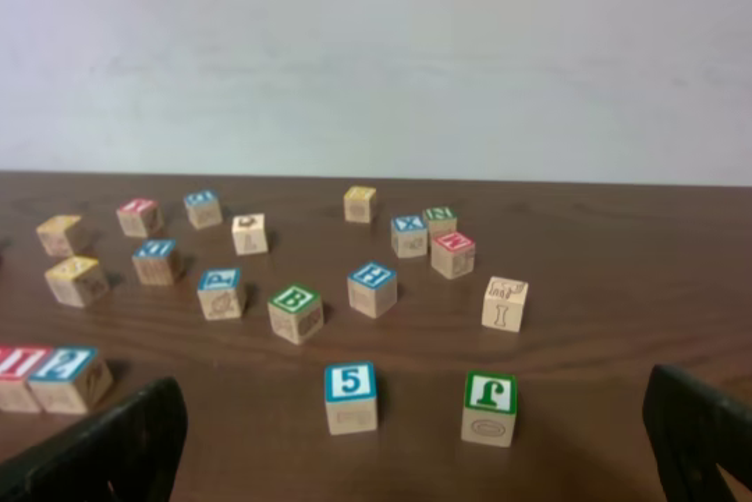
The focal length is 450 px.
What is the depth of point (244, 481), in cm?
25.2
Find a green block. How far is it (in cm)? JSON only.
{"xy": [490, 388], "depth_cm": 27.1}
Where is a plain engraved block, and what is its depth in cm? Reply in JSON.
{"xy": [507, 292], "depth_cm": 35.0}
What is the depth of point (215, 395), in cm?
30.4
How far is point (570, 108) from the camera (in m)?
0.562
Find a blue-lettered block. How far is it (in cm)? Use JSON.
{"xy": [70, 381], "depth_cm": 27.5}
